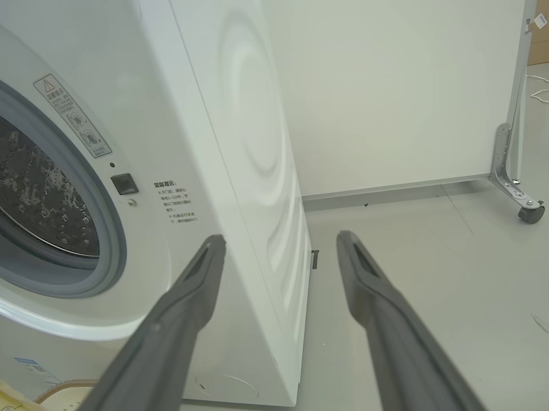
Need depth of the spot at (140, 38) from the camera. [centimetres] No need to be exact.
20
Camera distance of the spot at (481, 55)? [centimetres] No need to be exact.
69
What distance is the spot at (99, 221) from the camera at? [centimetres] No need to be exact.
32
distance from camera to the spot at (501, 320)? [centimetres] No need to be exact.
54
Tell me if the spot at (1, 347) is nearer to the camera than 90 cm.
Yes.
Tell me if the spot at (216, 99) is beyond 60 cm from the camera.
No.
